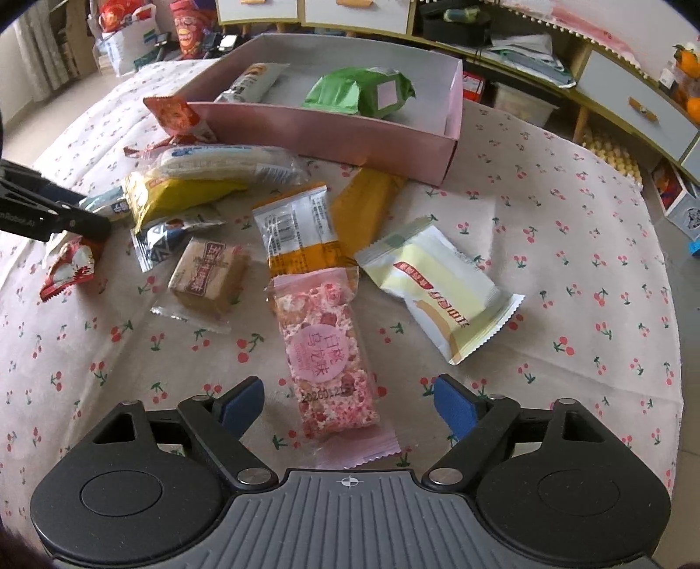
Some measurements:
The direct distance between the orange-white sachet at pixel 302,231 and the cream packet at pixel 437,288 works out to 8cm.
In terms of distance to the camera, between the spot at pixel 214,267 and the spot at pixel 175,82 the larger belongs to the spot at pixel 175,82.
The 3D distance between the spot at pixel 162,120 and the brown cake at pixel 210,272 comes to 16cm.
Seen from the camera, the orange-white sachet at pixel 302,231 lies at a depth of 18cm.
The pink nougat bar at pixel 328,345 sits 15cm from the camera.
